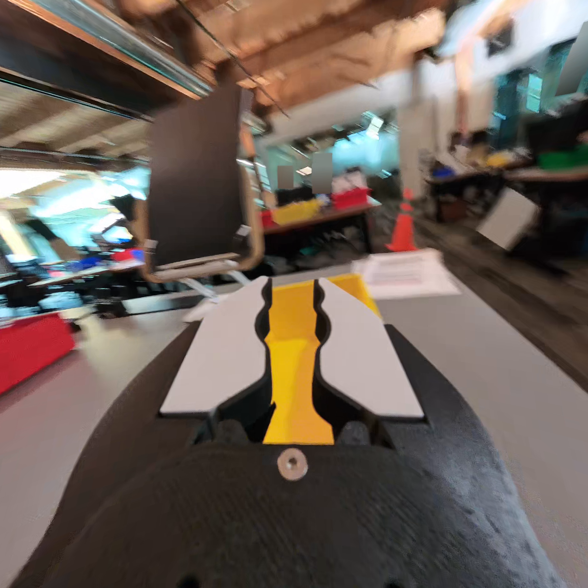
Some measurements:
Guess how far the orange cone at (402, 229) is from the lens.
Roughly 296.1 centimetres.
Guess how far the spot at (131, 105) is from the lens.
Roughly 309.9 centimetres.
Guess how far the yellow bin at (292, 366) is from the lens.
Roughly 38.9 centimetres.
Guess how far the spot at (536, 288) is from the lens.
Roughly 169.5 centimetres.
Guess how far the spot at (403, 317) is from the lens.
Roughly 44.1 centimetres.
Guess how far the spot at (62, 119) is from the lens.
Roughly 495.8 centimetres.
